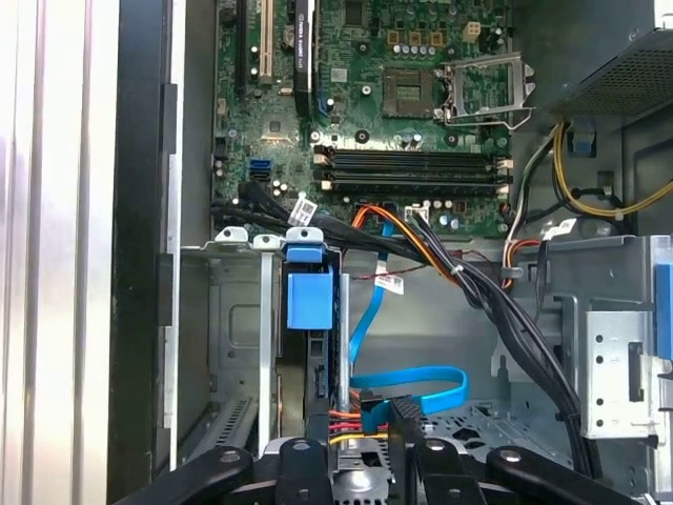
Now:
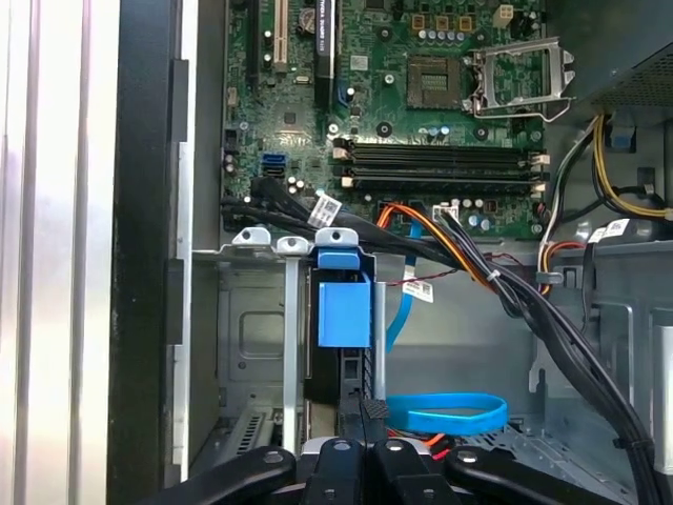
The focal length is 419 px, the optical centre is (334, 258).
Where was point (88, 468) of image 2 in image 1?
[90, 449]
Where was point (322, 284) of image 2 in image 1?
[290, 275]
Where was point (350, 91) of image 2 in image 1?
[330, 101]
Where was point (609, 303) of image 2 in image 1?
[562, 295]
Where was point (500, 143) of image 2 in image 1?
[469, 149]
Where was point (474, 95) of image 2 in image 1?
[445, 104]
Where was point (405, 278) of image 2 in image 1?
[377, 272]
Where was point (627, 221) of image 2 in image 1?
[575, 220]
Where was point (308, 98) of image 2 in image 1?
[292, 108]
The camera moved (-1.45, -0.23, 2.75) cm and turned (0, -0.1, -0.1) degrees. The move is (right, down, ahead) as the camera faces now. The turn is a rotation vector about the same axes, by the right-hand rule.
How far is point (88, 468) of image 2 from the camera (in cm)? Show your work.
Match in image 1: (90, 449)
Lens distortion: small
Corrected for the turn = (90, 449) rotated by (0, 0.1, 0.1) degrees = (91, 448)
Shift in y = 448 - 468 = -20 px
Pixels from centre = 448 - 258 = 190 px
Depth = (focal length × move down - pixels from centre × move ahead) / shift = (419 × (-0.23) - 190 × 2.75) / (-20) = (-96.37 - 522.5) / (-20) = -618.87 / (-20) = 30.9 cm
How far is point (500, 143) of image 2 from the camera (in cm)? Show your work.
Match in image 1: (469, 149)
Lens distortion: small
Corrected for the turn = (469, 149) rotated by (0, 0.1, 0.1) degrees = (470, 149)
Shift in x = 470 - 500 = -30 px
Pixels from centre = 470 - 334 = 136 px
Depth = (focal length × move right - pixels from centre × move ahead) / shift = (419 × (-1.45) - 136 × 2.75) / (-30) = (-607.55 - 374) / (-30) = -981.55 / (-30) = 32.7 cm
